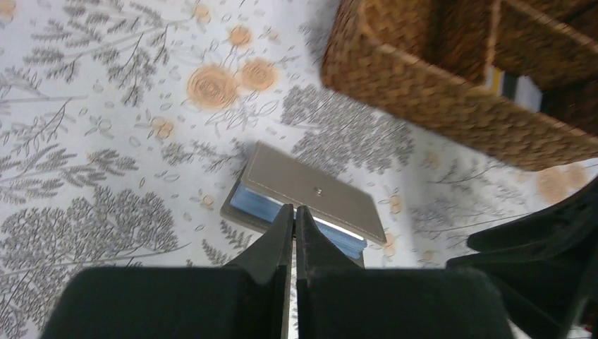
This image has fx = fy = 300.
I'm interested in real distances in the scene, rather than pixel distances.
distance from the spot at pixel <584, 251> to the spot at pixel <338, 86> is roughly 19.7 cm
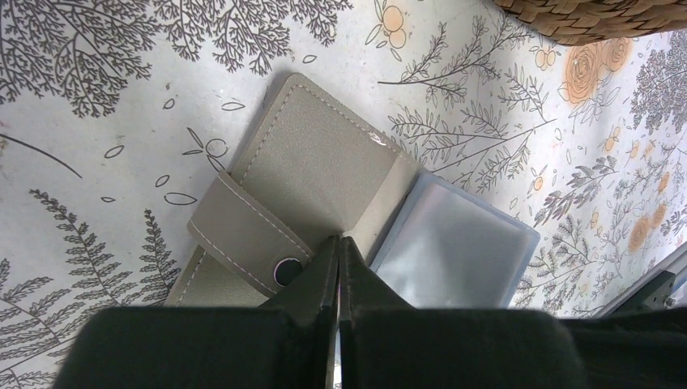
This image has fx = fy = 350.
distance from the spot at pixel <37, 198> to the spot at pixel <186, 253> is roughly 4.4 cm
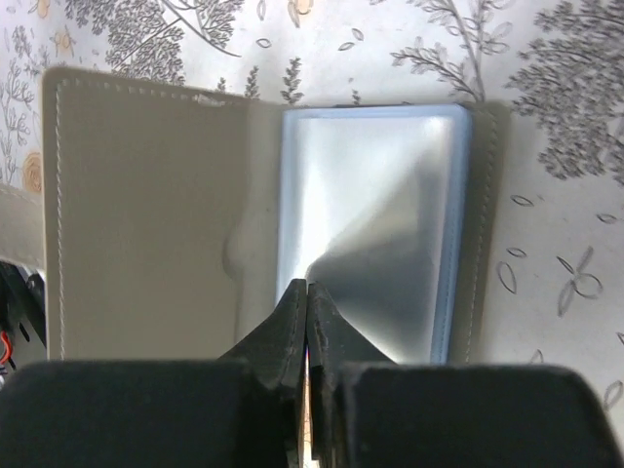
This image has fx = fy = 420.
distance from the spot at pixel <355, 78> to the spot at pixel <277, 268> is roughly 7.4 cm
